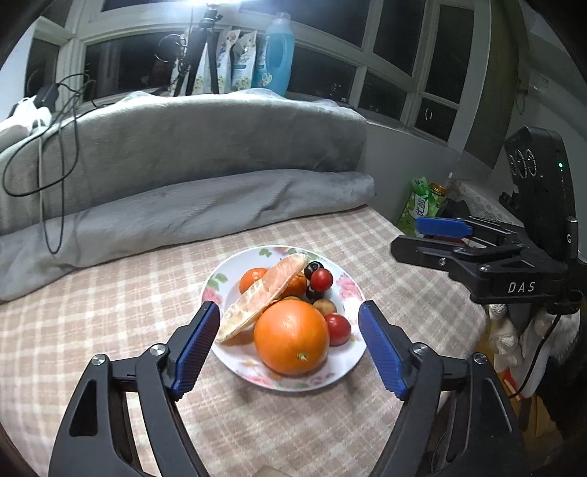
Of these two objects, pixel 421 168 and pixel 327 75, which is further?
pixel 327 75

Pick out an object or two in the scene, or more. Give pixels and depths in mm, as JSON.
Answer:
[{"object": "folded grey blanket", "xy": [183, 198], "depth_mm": 294}, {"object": "blue bottle", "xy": [279, 51], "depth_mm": 485}, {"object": "white floral plate", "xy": [344, 371], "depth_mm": 173}, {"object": "peeled pomelo wedge", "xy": [262, 294], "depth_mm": 198}]

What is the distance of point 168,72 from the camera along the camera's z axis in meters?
0.68

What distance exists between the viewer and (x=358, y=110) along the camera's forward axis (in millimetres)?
1299

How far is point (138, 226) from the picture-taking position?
0.829ft

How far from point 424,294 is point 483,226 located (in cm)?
18.9

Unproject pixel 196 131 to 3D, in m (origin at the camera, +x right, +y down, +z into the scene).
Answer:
(-0.131, -0.158, 0.270)

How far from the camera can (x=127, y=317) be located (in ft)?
0.65

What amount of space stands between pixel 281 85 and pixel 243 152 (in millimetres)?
392

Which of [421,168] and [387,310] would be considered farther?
[421,168]

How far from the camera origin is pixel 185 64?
29.0 centimetres

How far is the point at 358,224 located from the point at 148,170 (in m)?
0.39

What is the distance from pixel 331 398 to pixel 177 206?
302mm

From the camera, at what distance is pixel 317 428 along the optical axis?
0.494 ft

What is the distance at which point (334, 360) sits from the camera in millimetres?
189

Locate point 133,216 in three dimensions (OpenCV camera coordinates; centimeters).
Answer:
(-21.0, -3.7, 25.0)

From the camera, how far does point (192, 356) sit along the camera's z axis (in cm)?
7.8

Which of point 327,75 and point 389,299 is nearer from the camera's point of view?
point 389,299
